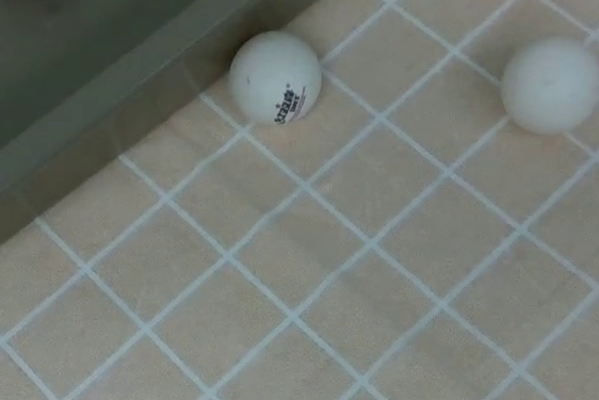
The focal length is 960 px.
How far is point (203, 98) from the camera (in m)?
0.445
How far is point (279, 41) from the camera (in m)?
0.410
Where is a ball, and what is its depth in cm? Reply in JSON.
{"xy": [550, 79], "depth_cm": 39.2}
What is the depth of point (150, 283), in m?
0.413
